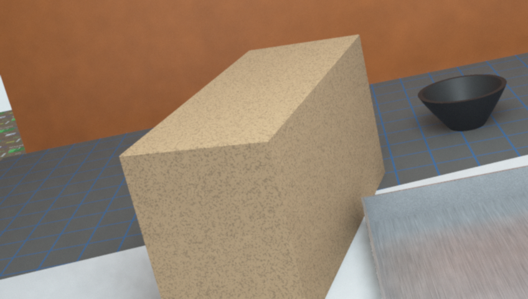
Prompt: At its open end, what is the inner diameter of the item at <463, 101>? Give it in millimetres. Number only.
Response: 76

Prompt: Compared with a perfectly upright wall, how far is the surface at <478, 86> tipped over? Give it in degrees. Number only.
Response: 32

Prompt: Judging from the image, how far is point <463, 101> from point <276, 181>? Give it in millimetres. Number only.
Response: 328

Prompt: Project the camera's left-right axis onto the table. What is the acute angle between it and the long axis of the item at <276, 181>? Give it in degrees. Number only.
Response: 71

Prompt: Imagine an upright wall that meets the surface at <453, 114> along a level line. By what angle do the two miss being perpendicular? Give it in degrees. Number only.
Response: 57

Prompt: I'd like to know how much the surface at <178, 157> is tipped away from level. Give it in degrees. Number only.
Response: 90

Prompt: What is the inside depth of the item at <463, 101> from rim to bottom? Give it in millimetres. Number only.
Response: 30

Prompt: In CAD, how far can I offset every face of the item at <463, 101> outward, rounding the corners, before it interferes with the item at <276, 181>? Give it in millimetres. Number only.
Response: 82

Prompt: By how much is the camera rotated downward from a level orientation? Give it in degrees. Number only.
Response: 18

